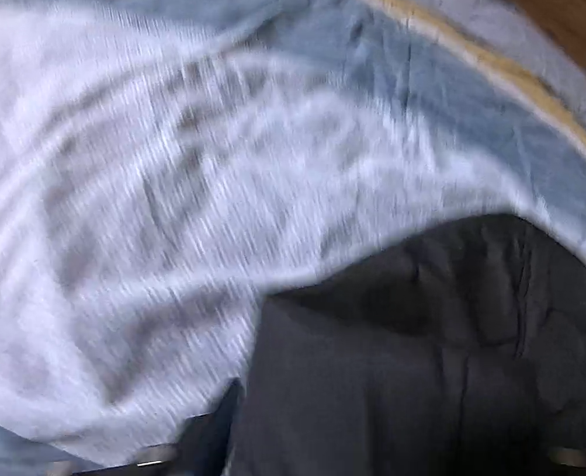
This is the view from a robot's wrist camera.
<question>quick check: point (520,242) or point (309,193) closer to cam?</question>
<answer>Point (520,242).</answer>
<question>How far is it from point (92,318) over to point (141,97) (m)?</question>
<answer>0.153m.</answer>
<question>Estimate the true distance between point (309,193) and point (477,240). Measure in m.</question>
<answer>0.109m.</answer>
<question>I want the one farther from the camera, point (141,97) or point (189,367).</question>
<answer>Point (141,97).</answer>
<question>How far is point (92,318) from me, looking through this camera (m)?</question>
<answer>0.139m.</answer>
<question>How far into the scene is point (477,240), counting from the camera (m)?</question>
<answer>0.140m.</answer>
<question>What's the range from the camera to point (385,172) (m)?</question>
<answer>0.259m.</answer>
